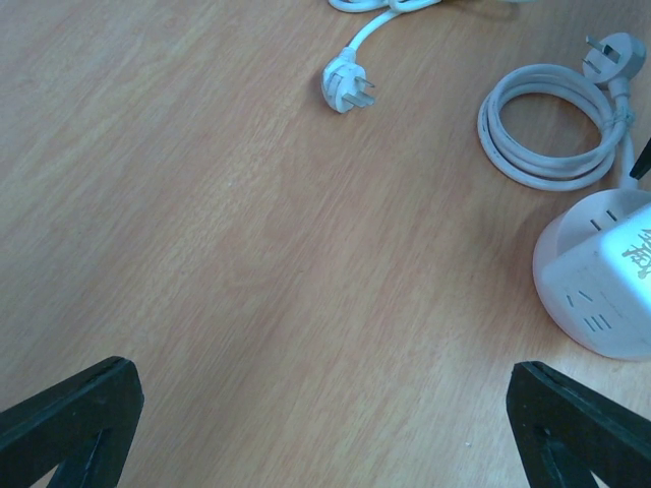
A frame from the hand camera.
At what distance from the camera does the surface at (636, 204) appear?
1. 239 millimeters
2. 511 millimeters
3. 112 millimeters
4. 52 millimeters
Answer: 1
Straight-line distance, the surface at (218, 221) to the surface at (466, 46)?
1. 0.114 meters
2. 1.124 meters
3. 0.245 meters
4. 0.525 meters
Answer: 3
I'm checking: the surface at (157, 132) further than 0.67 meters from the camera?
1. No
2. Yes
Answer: 1
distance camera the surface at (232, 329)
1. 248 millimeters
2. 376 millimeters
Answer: 1
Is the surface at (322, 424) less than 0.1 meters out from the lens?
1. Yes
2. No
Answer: 2
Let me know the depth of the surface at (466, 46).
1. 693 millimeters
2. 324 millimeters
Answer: 2
